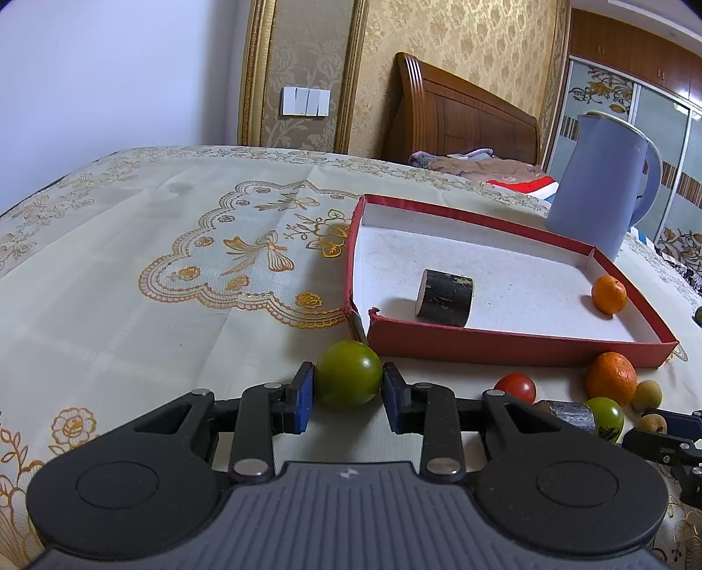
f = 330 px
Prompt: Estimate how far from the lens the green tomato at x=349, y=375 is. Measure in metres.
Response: 0.135 metres

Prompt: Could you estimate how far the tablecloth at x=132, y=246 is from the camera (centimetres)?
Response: 25.2 centimetres

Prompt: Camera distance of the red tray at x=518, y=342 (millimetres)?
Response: 176 millimetres

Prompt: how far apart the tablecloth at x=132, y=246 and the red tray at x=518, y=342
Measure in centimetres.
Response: 31.7 centimetres

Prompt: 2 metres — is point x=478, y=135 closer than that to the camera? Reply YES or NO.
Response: YES

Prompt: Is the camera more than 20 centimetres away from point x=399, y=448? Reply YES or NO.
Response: NO

